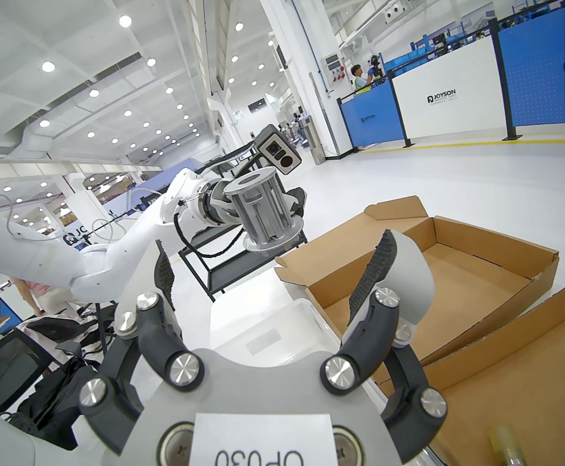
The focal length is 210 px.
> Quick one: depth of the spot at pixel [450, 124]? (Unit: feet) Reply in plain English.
From the lens, the spot at pixel [450, 124] is about 7.9 feet away.
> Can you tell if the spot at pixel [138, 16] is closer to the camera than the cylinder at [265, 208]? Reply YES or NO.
NO
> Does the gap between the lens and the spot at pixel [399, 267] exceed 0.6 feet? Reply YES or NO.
NO
